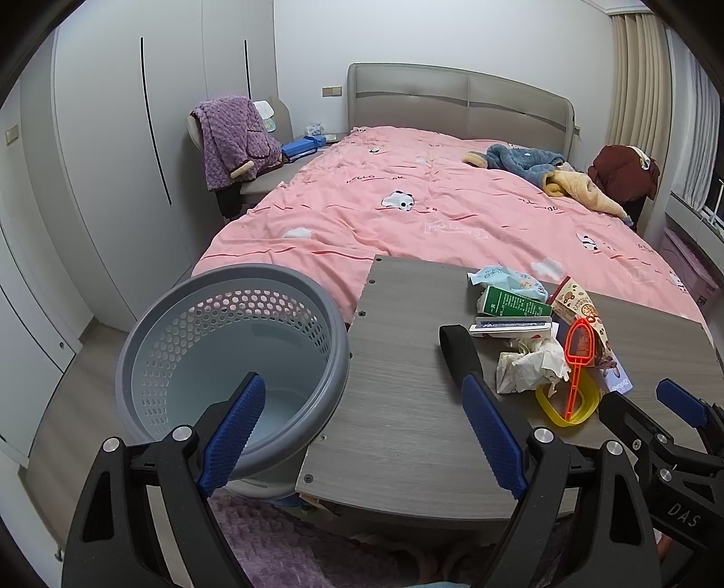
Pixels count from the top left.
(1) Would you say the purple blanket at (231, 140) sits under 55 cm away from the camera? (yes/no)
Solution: no
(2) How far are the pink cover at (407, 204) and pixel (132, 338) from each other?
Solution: ~68.3 cm
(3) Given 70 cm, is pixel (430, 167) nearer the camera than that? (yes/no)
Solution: no
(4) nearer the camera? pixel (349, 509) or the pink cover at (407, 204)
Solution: pixel (349, 509)
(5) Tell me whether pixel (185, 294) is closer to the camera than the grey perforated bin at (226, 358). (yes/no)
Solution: yes
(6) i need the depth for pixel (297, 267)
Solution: ~53.7 cm
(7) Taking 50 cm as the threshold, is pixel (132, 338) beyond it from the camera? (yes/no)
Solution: no
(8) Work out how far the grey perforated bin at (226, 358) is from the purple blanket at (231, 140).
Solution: ~107.8 cm
